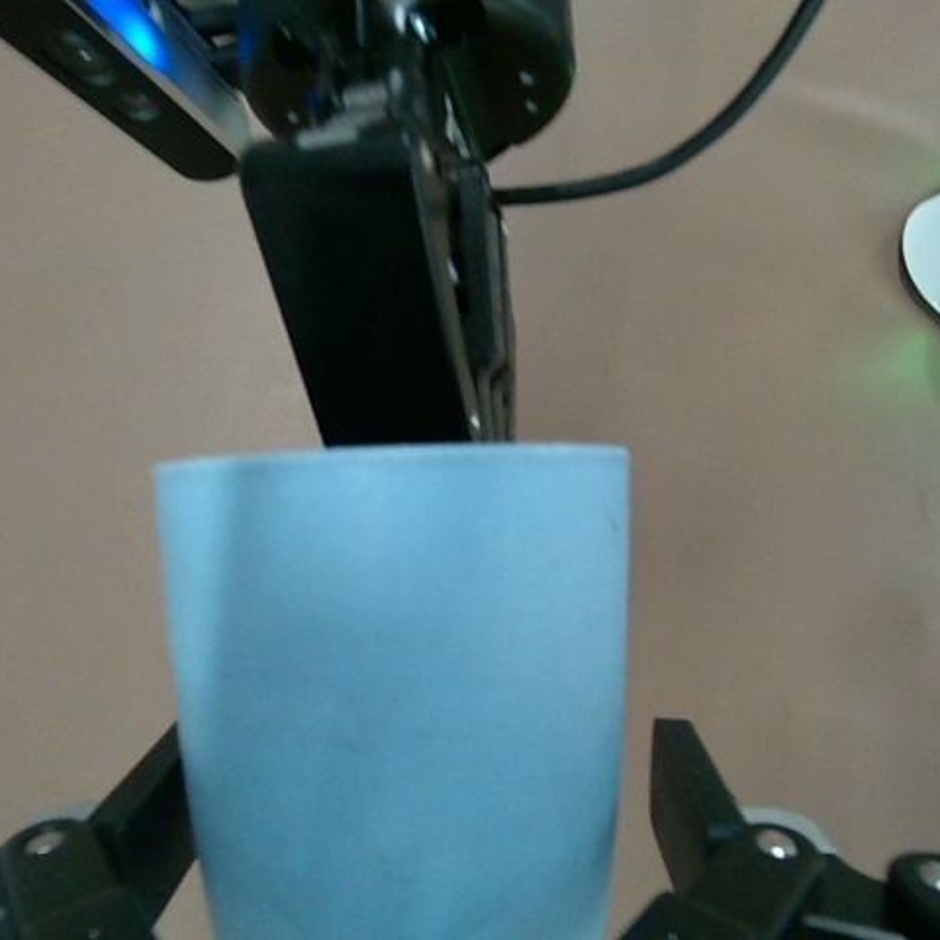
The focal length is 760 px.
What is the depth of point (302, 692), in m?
0.098
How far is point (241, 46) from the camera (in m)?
0.149
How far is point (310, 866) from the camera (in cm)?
10.2
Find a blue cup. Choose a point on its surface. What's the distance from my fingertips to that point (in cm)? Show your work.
Where the fingertips would meet: at (434, 765), depth: about 16.4 cm
Blue cup: at (400, 617), depth: about 9.6 cm
Ahead = object depth - fingertip depth = 9.6 - 16.4 = -6.8 cm
Right of the fingertips: about 0.0 cm
Down from the fingertips: about -4.5 cm
Total distance = sqrt(ahead^2 + right^2 + down^2) = sqrt((-6.8)^2 + 0.0^2 + (-4.5)^2) = 8.2 cm
